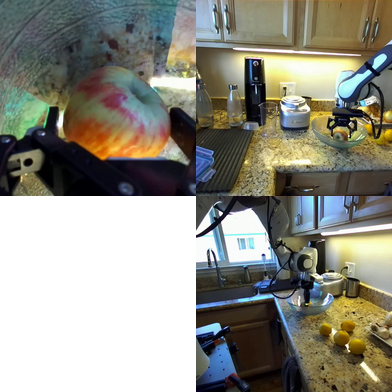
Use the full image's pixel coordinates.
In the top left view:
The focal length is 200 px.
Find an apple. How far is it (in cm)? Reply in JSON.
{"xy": [113, 119], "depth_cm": 12.5}
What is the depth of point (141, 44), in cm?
19.0
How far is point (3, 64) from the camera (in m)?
0.149
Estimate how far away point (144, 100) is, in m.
0.145
